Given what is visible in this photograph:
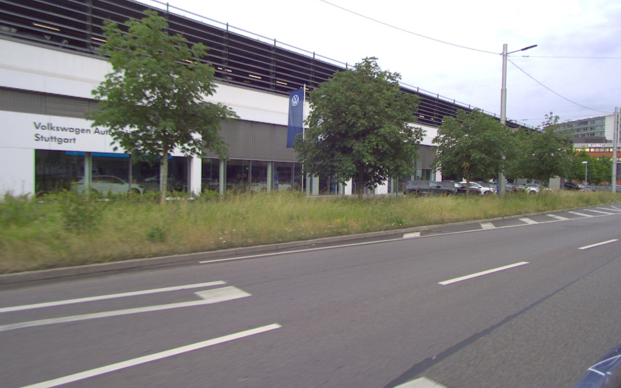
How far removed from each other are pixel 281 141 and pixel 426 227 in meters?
20.7

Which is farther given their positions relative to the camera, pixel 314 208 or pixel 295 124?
pixel 295 124

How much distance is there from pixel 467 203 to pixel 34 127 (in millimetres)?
23908

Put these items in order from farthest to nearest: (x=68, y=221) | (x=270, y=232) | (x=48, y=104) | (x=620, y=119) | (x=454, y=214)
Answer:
1. (x=620, y=119)
2. (x=48, y=104)
3. (x=454, y=214)
4. (x=270, y=232)
5. (x=68, y=221)

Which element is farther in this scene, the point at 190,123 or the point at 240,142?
the point at 240,142

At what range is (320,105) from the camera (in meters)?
16.9

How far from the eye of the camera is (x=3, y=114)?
18646 millimetres

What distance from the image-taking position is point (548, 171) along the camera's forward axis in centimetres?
3176

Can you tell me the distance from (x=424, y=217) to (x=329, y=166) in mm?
5052

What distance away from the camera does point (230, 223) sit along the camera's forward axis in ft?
31.8

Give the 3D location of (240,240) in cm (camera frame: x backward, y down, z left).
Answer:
(-863, 102, 162)

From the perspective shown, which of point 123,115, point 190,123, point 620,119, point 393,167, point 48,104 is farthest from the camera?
point 620,119

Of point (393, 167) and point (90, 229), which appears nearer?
point (90, 229)

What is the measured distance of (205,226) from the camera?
29.2 feet

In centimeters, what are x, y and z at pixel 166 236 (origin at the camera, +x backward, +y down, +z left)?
(-797, 86, 309)

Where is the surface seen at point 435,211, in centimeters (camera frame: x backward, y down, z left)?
(-1544, 68, -507)

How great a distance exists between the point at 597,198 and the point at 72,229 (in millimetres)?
41180

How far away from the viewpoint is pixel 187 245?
25.8 feet

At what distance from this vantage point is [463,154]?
23.9 metres

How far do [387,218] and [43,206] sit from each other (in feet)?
33.6

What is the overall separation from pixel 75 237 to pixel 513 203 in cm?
2210

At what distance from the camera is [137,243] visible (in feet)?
24.4

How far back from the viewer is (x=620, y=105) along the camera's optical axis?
4798 cm
